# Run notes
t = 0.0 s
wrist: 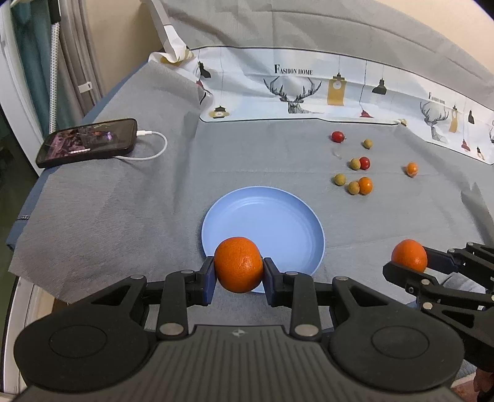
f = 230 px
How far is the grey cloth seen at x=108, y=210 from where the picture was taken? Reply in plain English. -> I'd estimate 0.235 metres.
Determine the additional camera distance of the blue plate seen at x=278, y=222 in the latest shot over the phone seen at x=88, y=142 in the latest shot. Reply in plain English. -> About 0.129 metres.
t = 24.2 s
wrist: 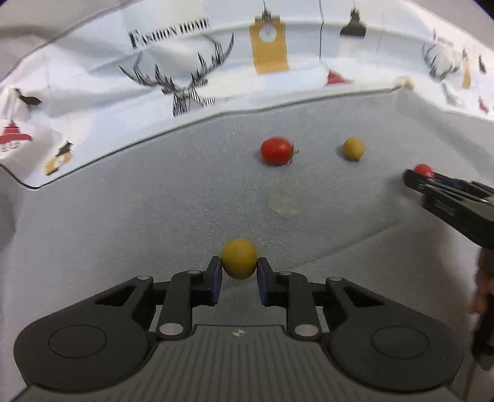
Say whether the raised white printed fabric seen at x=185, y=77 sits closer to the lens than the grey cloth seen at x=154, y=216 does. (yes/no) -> no
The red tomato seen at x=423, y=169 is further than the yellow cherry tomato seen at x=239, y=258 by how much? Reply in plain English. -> By about 0.050 metres.
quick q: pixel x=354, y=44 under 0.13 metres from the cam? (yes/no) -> no
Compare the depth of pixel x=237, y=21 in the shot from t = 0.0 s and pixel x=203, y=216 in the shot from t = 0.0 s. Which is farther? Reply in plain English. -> The more distant is pixel x=237, y=21 in the shot from t = 0.0 s.
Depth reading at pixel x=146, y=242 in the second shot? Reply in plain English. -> Depth: 0.203 metres.
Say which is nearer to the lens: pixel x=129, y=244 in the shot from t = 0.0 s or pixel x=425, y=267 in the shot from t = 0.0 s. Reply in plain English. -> Closer: pixel x=425, y=267 in the shot from t = 0.0 s
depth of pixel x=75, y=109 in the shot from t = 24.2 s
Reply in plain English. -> 0.293 metres, roughly.
